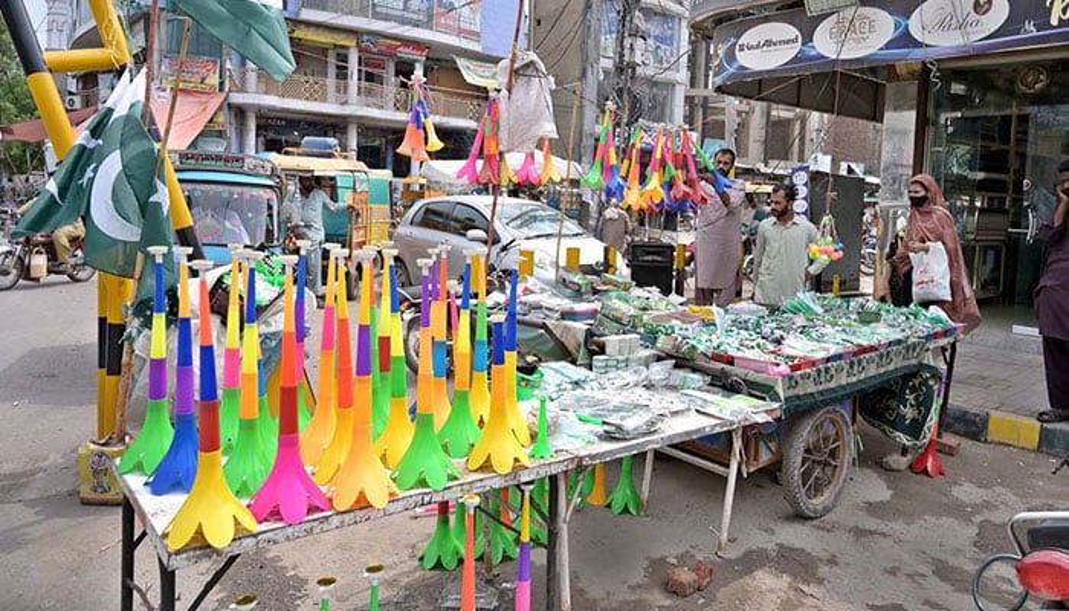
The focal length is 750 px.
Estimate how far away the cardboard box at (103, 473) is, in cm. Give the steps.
Edges: (98, 444), (98, 505)
Real span: about 34.8 cm
Span in pixels = 505 - 444 = 61 px
Depth = focal length * real span / span in pixels = 750 * 34.8 / 61 = 427.9 cm
